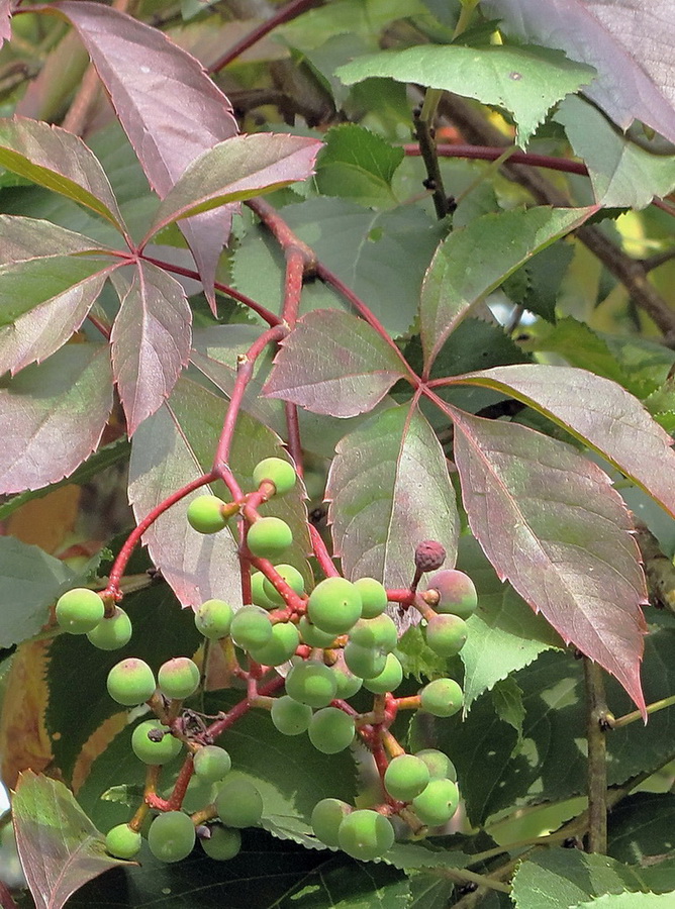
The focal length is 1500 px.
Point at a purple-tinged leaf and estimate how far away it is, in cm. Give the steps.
Position in the image: (557, 537)
Opposite edges: (454, 408), (644, 707)
Size in the image = sqrt((644 - 454)^2 + (707 - 408)^2) = 354 px
True size: about 5.4 cm
Depth = focal length * true size / size in the image = 1500 * 5.4 / 354 = 22.9 cm
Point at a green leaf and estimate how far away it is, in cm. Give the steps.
Position in the image: (483, 77)
Opposite edges: (342, 67), (588, 83)
Size in the image = sqrt((588 - 342)^2 + (83 - 67)^2) = 247 px
True size: about 4.3 cm
Depth = focal length * true size / size in the image = 1500 * 4.3 / 247 = 26.1 cm
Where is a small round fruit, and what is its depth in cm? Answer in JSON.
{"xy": [365, 834], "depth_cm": 20.4}
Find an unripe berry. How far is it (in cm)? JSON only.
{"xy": [334, 605], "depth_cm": 19.2}
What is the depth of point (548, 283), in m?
0.329
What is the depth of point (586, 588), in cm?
22.2
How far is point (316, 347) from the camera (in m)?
0.231
